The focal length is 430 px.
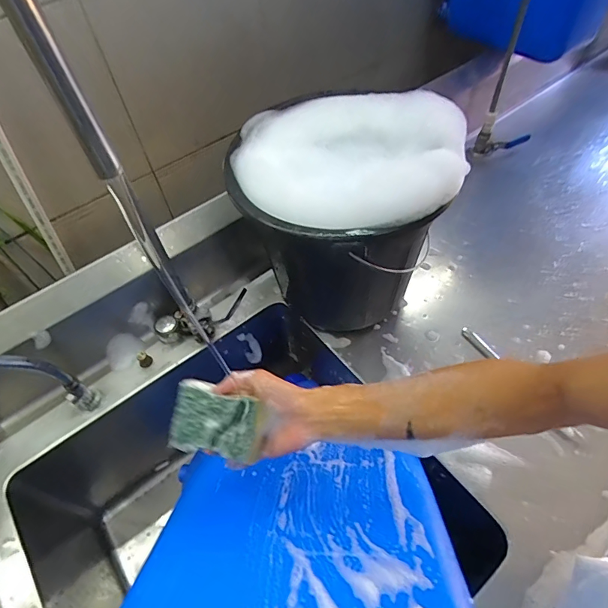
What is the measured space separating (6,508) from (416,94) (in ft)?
2.607

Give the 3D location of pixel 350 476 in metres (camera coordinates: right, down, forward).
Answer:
(0.059, 0.215, 0.534)

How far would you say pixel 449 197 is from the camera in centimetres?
49.3

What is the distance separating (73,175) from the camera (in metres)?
0.712

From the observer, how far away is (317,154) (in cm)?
58.7

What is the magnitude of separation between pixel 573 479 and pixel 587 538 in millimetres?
70

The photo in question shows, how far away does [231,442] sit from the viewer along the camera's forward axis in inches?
17.58

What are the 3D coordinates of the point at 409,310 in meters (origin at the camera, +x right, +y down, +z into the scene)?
(0.183, 0.011, 0.740)

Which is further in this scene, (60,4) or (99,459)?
(99,459)

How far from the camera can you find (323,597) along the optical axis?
1.204 ft

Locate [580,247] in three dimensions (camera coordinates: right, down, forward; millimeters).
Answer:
(513, -105, 793)

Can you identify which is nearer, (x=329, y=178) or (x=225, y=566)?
(x=225, y=566)

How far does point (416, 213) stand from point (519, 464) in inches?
14.83

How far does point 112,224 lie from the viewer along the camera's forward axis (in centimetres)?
78.9

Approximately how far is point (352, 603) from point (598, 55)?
156.0cm

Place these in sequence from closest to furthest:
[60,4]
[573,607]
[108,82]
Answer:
[573,607], [60,4], [108,82]

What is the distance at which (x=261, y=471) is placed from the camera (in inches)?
21.72

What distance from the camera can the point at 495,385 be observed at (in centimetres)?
40.8

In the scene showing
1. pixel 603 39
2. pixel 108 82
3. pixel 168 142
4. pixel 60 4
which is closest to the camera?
pixel 60 4

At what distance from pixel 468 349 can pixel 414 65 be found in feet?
2.553

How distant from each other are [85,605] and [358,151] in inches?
29.92

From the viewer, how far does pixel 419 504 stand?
0.482 m

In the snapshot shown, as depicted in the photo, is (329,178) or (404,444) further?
(329,178)
